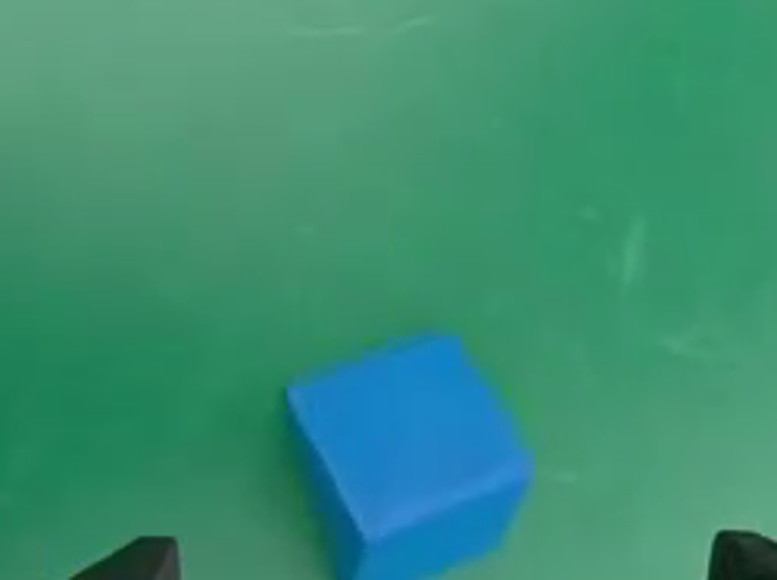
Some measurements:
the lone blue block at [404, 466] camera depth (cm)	15
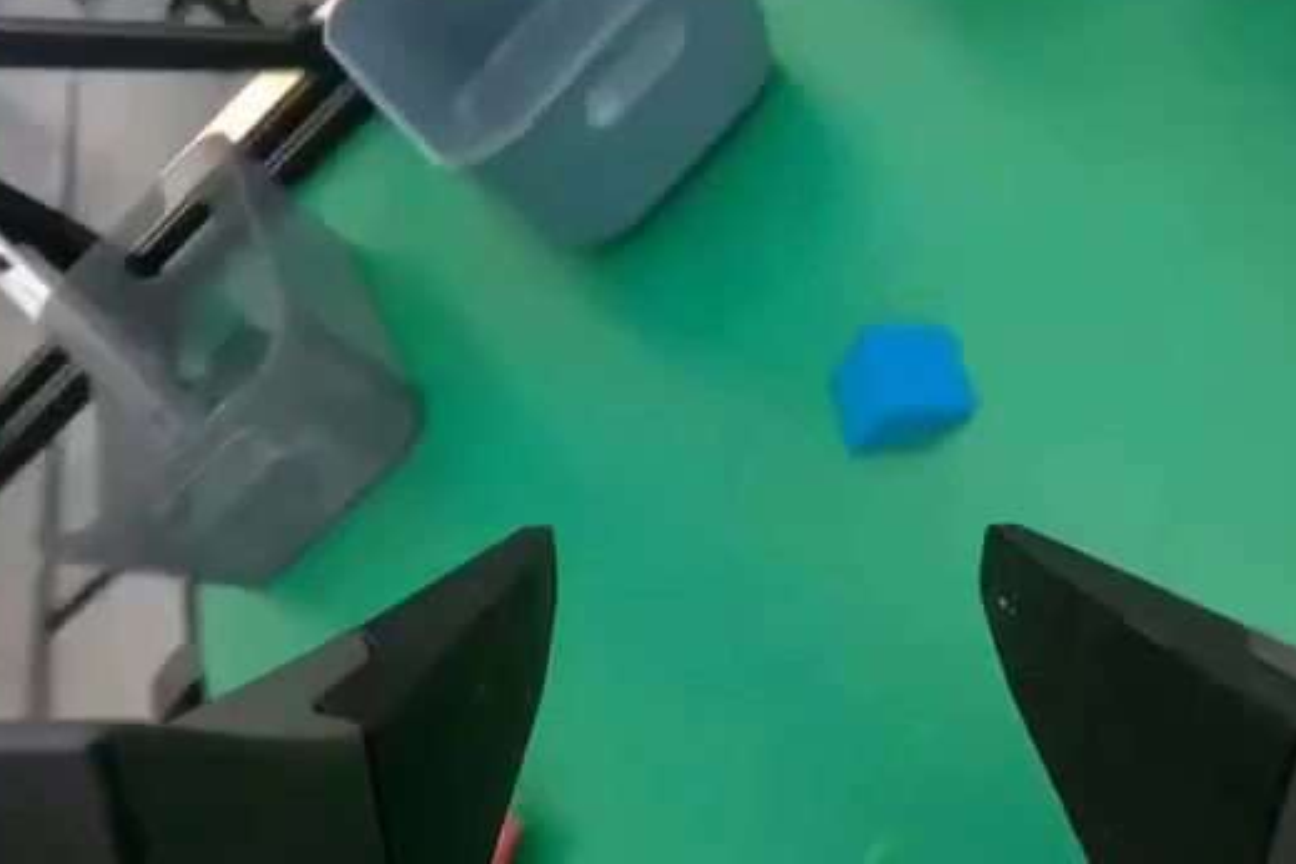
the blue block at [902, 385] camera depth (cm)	23
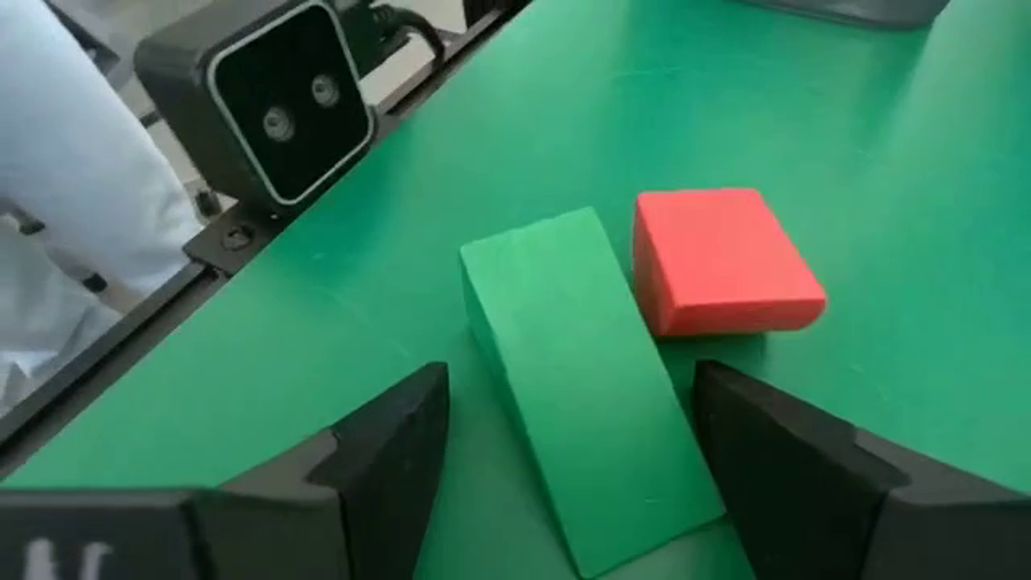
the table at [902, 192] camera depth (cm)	15
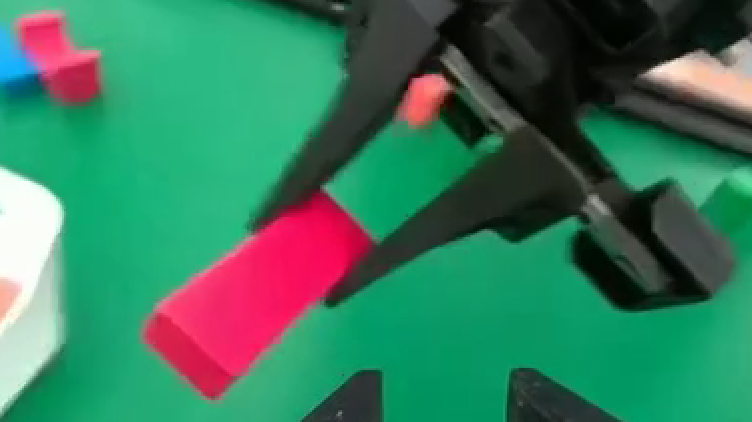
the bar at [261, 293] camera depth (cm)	16
